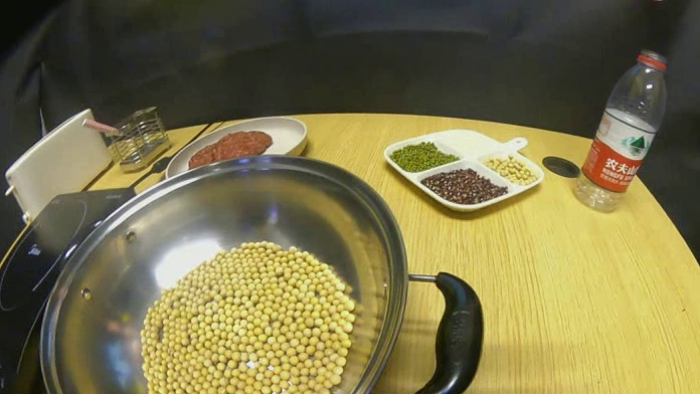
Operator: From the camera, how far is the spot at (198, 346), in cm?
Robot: Around 19.3 cm.
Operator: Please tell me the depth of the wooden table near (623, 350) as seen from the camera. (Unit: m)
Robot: Around 0.147 m.
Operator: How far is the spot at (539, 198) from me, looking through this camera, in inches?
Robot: Estimated at 12.5 in.
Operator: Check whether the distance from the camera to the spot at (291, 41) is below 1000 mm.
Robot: Yes
